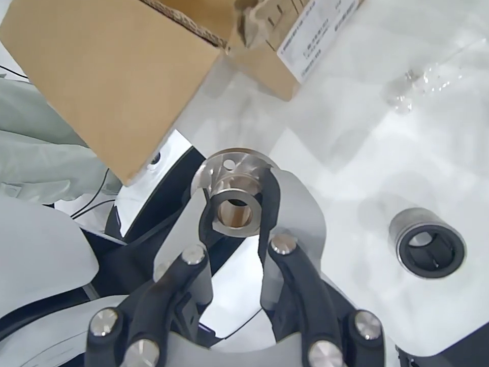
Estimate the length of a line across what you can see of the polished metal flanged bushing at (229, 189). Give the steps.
Real size ≈ 4.8 cm
Endpoints: (218, 232), (240, 148)
Size in pixels = √((240 - 218)² + (232 - 148)²) = 87 px
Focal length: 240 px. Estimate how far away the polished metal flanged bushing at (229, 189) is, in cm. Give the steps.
Depth = focal length · real size / size in pixels = 240 · 4.8 / 87 = 13.2 cm
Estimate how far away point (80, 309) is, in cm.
32.7
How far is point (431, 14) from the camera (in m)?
0.229
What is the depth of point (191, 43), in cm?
17.0
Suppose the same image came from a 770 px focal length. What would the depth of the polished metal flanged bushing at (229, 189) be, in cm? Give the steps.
Depth = focal length · real size / size in pixels = 770 · 4.8 / 87 = 42.5 cm
